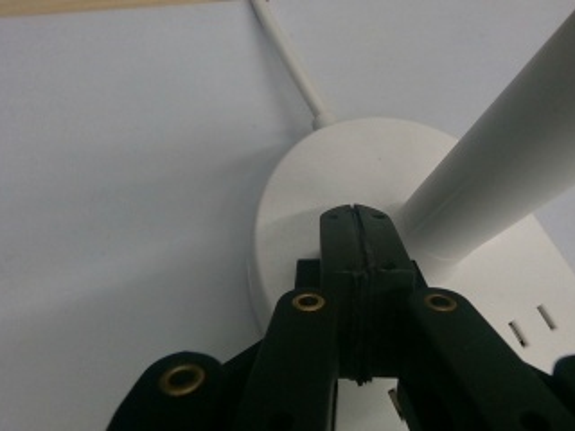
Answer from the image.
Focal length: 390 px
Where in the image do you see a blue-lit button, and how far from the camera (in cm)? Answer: not in frame
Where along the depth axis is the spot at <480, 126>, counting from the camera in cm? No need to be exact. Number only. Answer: 7
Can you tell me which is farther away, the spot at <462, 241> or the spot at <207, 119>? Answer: spot at <207, 119>
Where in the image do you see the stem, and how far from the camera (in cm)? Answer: <548, 135>, 6 centimeters
